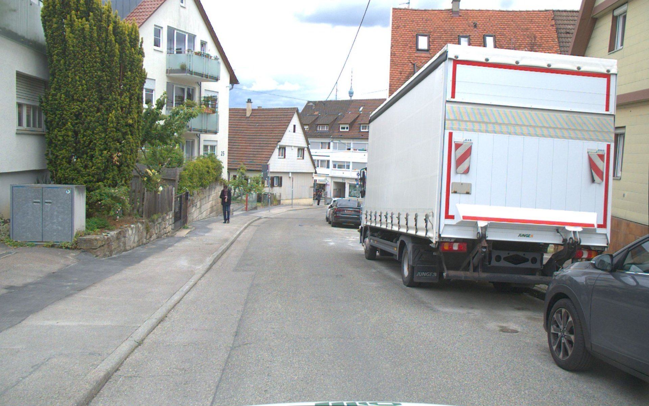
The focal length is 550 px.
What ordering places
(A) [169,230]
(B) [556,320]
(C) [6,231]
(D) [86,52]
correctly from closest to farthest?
1. (B) [556,320]
2. (C) [6,231]
3. (D) [86,52]
4. (A) [169,230]

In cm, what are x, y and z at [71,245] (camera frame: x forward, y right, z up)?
(1061, -502, -85)

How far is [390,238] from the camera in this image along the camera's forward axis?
41.5ft

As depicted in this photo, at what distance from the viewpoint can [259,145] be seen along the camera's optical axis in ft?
191

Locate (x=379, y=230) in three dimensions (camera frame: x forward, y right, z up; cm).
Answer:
(1367, 123, -74)

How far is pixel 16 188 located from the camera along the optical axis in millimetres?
10490

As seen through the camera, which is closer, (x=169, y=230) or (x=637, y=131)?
(x=637, y=131)

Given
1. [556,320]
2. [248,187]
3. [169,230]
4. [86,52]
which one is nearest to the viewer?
[556,320]

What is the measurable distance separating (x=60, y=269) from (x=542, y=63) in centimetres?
835

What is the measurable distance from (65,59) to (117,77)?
1.08m

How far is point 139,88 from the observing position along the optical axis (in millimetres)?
12652

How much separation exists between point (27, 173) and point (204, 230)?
877 centimetres

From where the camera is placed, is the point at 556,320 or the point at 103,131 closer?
the point at 556,320

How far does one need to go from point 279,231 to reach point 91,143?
11.8 m

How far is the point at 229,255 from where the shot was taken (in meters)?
14.3

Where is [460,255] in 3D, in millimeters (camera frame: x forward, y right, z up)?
(7830, 1871, -768)

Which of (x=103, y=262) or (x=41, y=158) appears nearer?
(x=103, y=262)

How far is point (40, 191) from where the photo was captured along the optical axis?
34.6ft

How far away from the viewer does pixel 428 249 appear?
936 cm

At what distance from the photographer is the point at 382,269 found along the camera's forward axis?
39.4ft

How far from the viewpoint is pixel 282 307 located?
7.73 m

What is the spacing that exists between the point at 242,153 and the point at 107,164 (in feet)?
153

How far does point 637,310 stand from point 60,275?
25.9 ft
